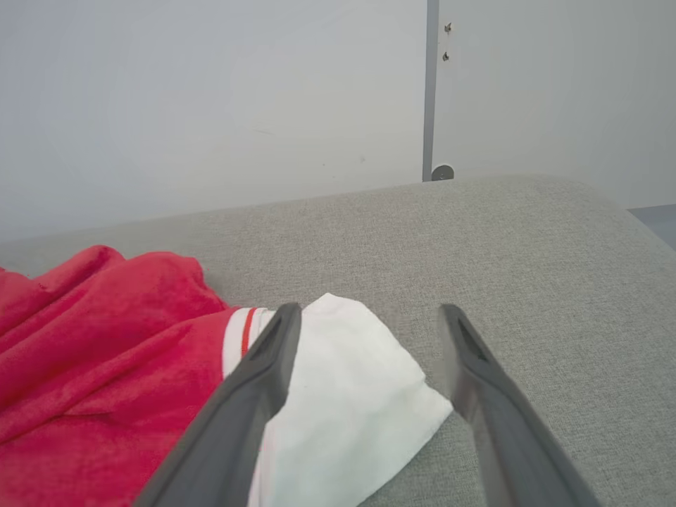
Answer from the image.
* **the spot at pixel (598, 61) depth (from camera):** 527 millimeters.
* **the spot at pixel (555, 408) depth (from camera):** 187 millimeters.
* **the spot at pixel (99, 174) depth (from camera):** 556 millimeters.
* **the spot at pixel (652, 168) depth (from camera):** 650 millimeters.
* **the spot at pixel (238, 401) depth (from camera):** 75 millimeters.
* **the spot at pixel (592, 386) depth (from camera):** 193 millimeters.
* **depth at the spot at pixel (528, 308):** 240 millimeters.
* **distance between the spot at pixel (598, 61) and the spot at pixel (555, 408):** 608 millimeters.
